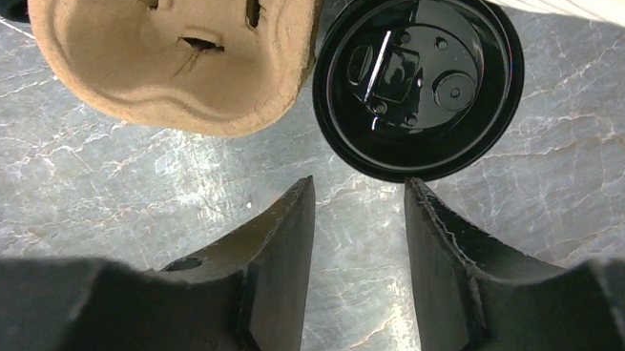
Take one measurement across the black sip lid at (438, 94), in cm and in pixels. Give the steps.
Actual size ~ 9.0 cm
Edges: (327, 34), (504, 130)
Apparent size = sqrt((504 - 327)**2 + (130 - 34)**2) = 201 px
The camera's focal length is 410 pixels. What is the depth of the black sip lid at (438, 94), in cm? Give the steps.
Depth = focal length * actual size / apparent size = 410 * 9.0 / 201 = 18.4 cm
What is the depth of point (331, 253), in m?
0.30
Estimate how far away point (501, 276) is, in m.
0.07
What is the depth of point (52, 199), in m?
0.27
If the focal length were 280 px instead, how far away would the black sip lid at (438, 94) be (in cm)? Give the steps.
Depth = focal length * actual size / apparent size = 280 * 9.0 / 201 = 12.5 cm
